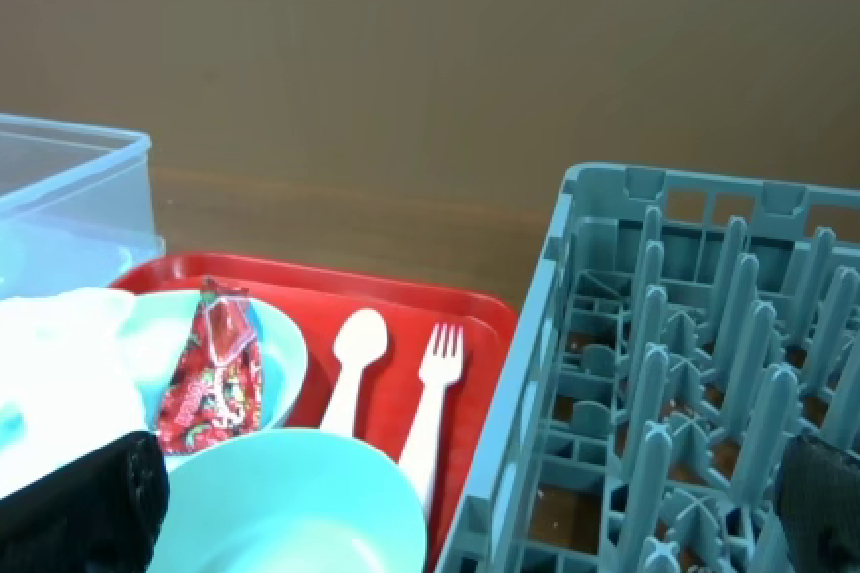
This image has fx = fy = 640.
**Quick one: is the large square grey plastic crate at x=859, y=366 leftward of the tool tip? Reply YES or NO.**
NO

**Along the gripper's forward direction, how far do the fingertips have left to the large square grey plastic crate at x=859, y=366?**
18.8 centimetres

**Should the end effector go left or right so it's aligned with the red printed snack wrapper at x=212, y=400?**
left

**Would moving the gripper 20 centimetres in its pointing direction leave it still before the red serving tray at x=317, y=297? Reply YES or NO.**
YES

